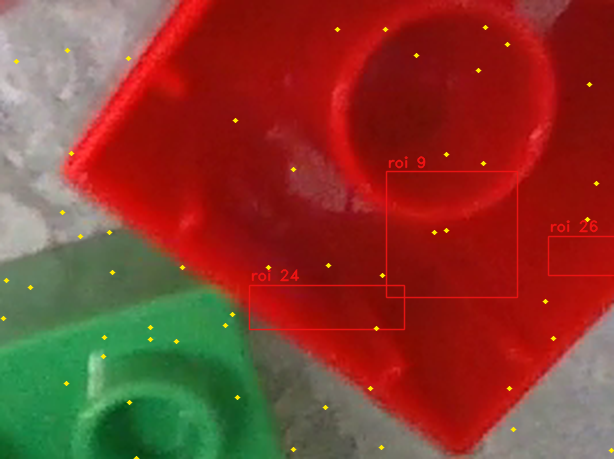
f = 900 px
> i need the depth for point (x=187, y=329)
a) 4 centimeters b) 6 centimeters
b) 6 centimeters
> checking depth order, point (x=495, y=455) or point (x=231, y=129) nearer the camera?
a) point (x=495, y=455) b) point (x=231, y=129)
b) point (x=231, y=129)
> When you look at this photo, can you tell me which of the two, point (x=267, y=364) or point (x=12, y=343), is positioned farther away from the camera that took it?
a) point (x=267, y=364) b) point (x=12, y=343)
a) point (x=267, y=364)
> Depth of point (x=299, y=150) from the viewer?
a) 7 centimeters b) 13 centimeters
a) 7 centimeters
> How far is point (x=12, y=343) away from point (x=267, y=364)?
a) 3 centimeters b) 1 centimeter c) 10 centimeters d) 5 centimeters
a) 3 centimeters
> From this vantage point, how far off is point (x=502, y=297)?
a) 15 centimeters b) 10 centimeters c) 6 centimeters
c) 6 centimeters
